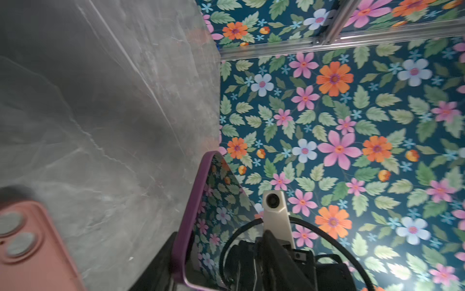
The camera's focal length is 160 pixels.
Going by the hand-eye camera, the hand must shift toward the salmon-pink phone case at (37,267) down.
In the gripper's forward direction, the gap from the tips to the salmon-pink phone case measures 0.5 inches.
In this image, the salmon-pink phone case sits on the gripper's left.
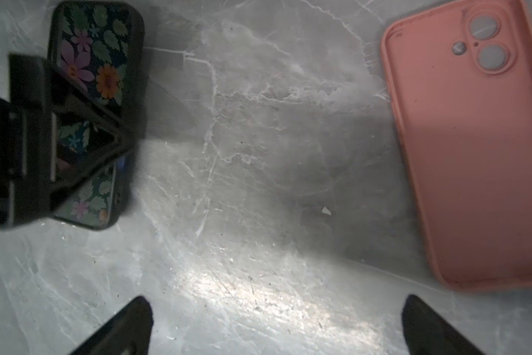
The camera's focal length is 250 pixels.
In the gripper's forward direction, the gap from the tips to the salmon-pink phone case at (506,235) measures 1.8 inches.
In this image, the salmon-pink phone case sits on the gripper's right.
